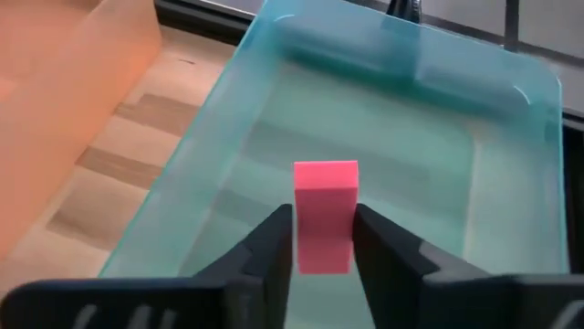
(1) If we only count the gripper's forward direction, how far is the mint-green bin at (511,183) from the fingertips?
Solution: 9.1 centimetres
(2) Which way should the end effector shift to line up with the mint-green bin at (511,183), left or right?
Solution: right
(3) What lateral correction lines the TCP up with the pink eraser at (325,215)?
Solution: left: 0.1 centimetres
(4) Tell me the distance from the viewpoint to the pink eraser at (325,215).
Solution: 9.9 centimetres
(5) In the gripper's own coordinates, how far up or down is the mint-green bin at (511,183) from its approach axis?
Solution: down: 2.8 centimetres
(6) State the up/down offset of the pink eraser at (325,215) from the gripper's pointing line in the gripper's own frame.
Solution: up: 0.5 centimetres
